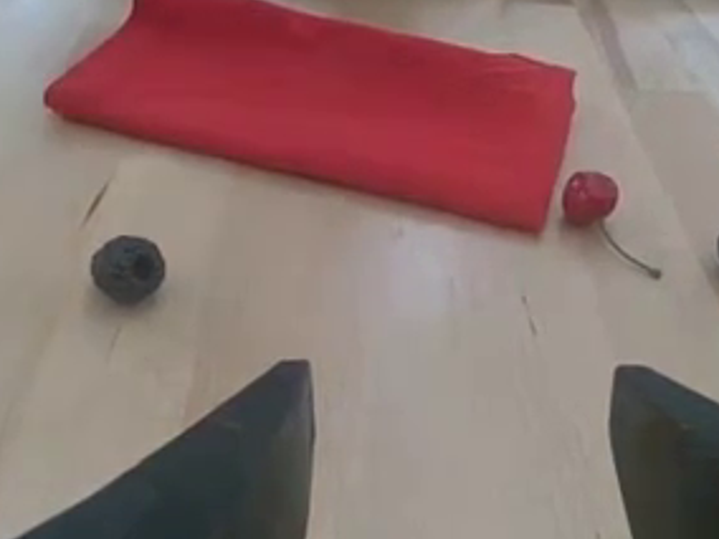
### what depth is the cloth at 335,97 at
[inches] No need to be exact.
Approximately 15 inches.

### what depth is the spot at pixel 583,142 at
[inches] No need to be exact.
Approximately 15 inches.

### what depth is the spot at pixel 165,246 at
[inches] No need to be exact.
Approximately 12 inches.

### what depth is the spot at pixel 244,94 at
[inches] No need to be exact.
Approximately 15 inches.

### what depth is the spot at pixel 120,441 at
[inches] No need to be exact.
Approximately 10 inches.

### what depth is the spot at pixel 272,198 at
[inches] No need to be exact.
Approximately 14 inches.

